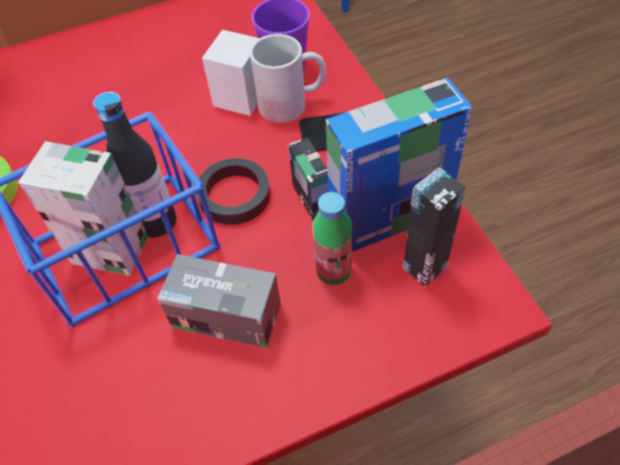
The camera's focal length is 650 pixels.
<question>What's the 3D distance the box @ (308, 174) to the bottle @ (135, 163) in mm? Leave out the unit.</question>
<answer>218</answer>
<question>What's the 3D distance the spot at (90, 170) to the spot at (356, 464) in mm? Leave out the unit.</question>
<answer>1007</answer>
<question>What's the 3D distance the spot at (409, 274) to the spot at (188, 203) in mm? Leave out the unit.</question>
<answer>329</answer>
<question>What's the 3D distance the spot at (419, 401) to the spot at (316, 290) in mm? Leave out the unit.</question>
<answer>818</answer>
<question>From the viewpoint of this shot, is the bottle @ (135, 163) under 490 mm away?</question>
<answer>no</answer>
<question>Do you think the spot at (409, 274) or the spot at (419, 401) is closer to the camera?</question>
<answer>spot at (409, 274)</answer>
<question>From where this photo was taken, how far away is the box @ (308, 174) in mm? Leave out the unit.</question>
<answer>848</answer>
